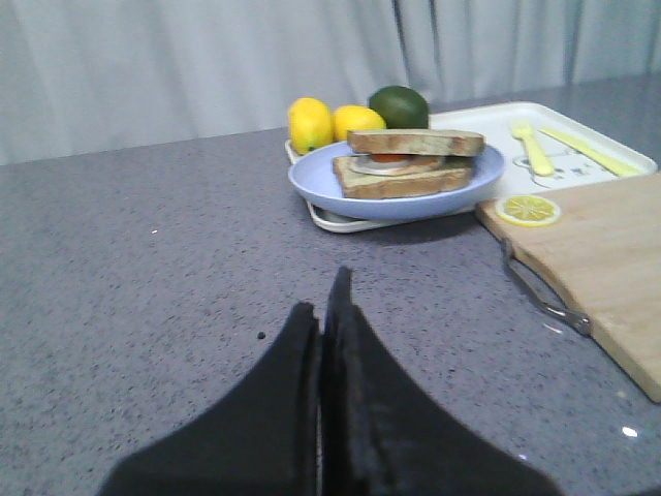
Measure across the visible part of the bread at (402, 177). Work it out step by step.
Real size ≈ 13.6 cm
Edge pixels: (337, 177), (470, 177)
Size in pixels = 470 − 337 = 133 px
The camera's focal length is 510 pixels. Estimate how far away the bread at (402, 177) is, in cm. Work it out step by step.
Depth = focal length × real size / size in pixels = 510 × 13.6 / 133 = 52.2 cm
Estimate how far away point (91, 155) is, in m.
0.746
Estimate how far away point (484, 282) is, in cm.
41.5
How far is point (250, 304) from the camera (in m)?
0.414
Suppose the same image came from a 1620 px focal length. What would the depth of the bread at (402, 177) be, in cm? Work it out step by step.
Depth = focal length × real size / size in pixels = 1620 × 13.6 / 133 = 165.7 cm
